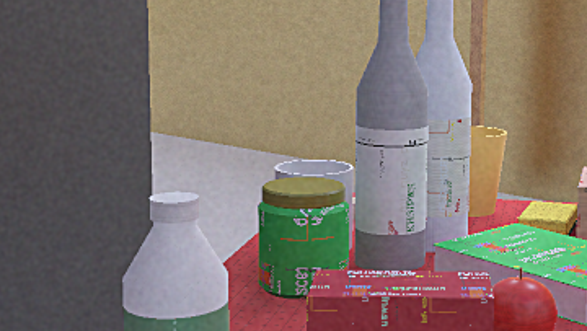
Seen from the camera, the bottle @ [175, 313] lies at a depth of 63.2 centimetres.
Seen from the camera, the surface at [568, 325] lies at a depth of 88.1 centimetres.
Seen from the camera, the surface at [284, 170] lies at a depth of 115.6 centimetres.
Seen from the camera, the surface at [426, 219] lies at a depth of 111.2 centimetres.
